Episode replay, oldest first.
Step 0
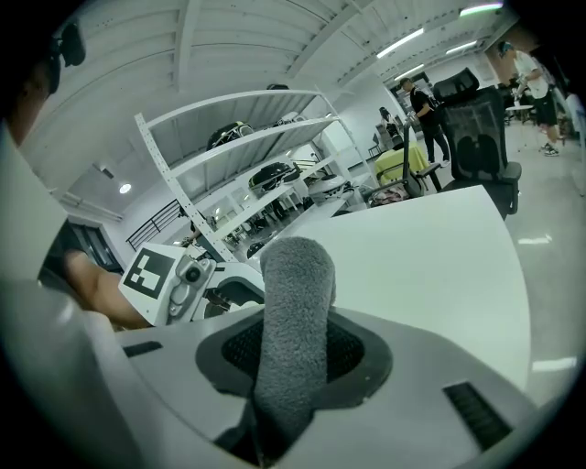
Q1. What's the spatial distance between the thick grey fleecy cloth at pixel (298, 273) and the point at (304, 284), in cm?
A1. 0.6

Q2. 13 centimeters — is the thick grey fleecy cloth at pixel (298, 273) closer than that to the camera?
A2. Yes.

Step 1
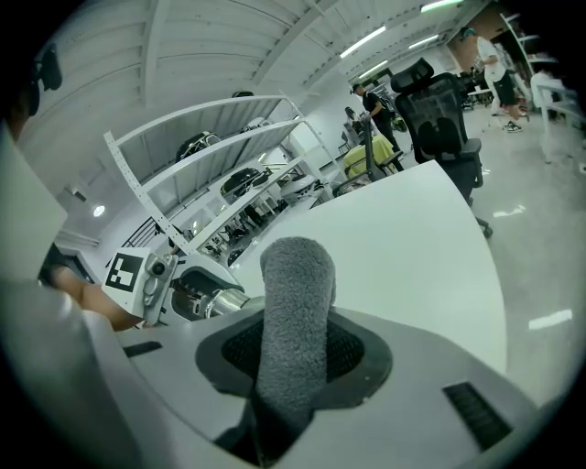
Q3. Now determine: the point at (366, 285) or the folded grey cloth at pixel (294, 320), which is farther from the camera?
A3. point at (366, 285)

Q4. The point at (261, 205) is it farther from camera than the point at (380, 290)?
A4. Yes.

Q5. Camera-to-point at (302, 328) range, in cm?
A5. 6.2

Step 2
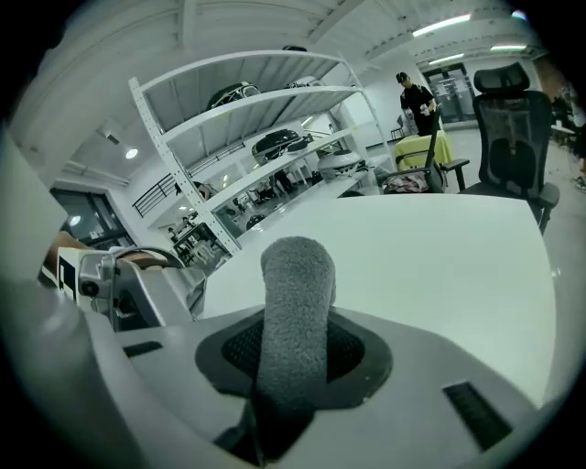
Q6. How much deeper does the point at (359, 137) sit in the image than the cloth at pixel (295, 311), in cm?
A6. 157.5

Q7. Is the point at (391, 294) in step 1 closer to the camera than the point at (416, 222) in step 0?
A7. Yes.

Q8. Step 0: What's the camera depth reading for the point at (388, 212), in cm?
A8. 39.4

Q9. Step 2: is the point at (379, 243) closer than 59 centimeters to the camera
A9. Yes.

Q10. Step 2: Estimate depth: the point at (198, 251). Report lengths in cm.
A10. 322.3

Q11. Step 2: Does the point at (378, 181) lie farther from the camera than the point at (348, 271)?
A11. Yes.

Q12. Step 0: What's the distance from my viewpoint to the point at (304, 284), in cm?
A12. 7.2

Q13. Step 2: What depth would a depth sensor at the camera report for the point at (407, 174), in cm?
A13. 75.5

